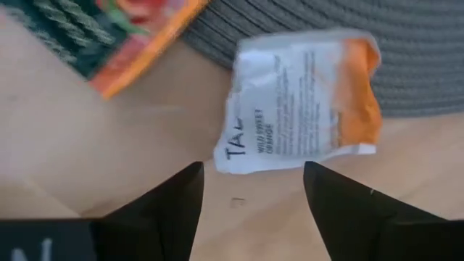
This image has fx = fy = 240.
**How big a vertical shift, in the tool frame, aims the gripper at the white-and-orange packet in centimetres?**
up 3.4 centimeters

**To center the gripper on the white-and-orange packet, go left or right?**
right

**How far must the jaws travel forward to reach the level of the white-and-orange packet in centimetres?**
0.6 centimeters

